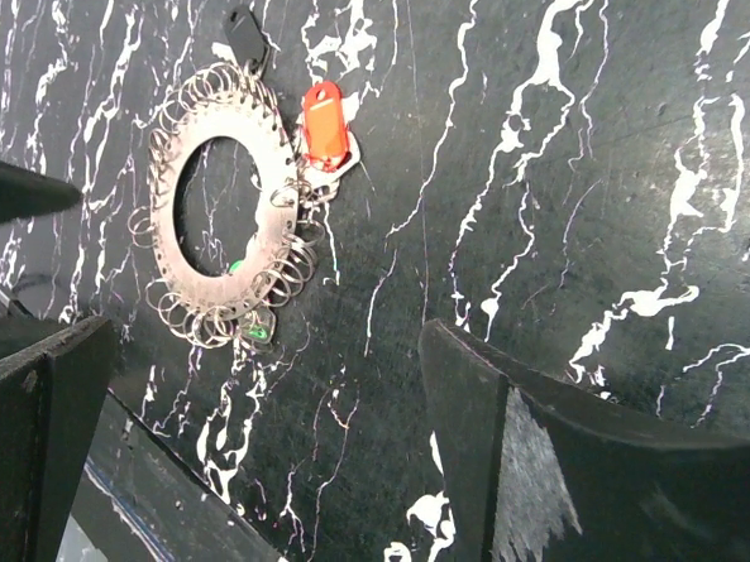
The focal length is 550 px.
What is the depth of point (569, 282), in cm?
20.8
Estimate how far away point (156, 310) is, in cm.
38.5
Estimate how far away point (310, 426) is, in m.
0.29
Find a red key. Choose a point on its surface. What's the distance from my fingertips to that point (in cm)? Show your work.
Where the fingertips would meet: at (264, 329), depth ≈ 14.9 cm
Red key: at (324, 114), depth ≈ 28.5 cm
Forward = object depth − fingertip depth = 28.5 − 14.9 = 13.6 cm
Right of the fingertips ≈ 2.4 cm
Down from the fingertips ≈ -9.6 cm
Straight-line distance = √(forward² + right² + down²) = √(13.6² + 2.4² + (-9.6)²) = 16.8 cm
